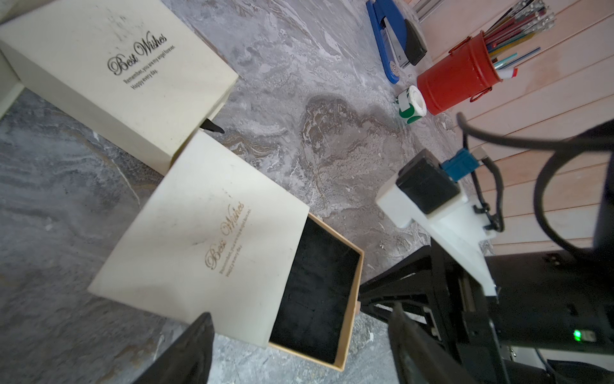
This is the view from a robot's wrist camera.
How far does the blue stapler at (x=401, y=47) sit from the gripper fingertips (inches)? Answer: 16.3 in
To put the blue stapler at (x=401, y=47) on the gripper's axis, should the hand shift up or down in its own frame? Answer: up
